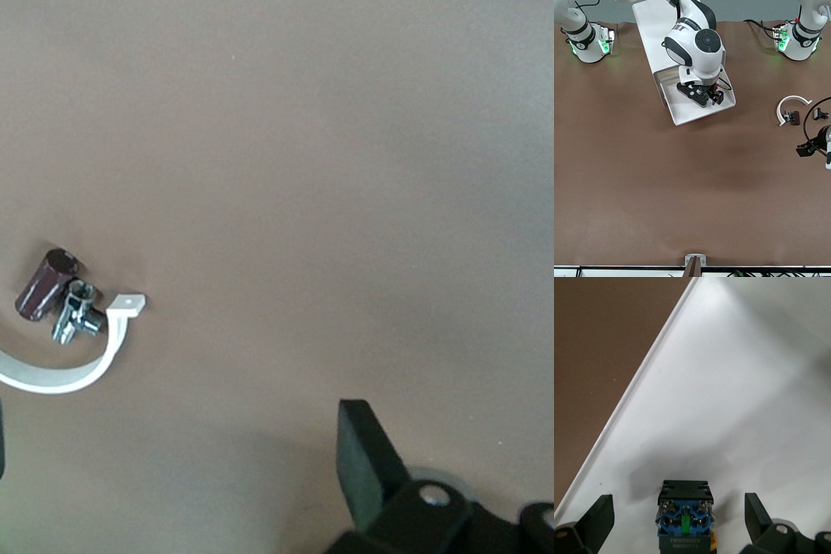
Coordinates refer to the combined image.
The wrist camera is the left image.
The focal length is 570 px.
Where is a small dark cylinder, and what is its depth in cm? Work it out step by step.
Pixel: (47, 283)
Edge pixels: (26, 318), (69, 253)
Size in the image = sqrt((69 - 26)^2 + (318 - 253)^2) = 78 px
Real size: about 6.6 cm
Depth = focal length * real size / size in the image = 570 * 6.6 / 78 = 48.2 cm
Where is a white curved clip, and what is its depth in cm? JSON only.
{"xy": [34, 362], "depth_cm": 52.6}
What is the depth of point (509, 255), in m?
0.408
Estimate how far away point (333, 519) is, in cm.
54.2
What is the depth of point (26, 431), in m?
0.564
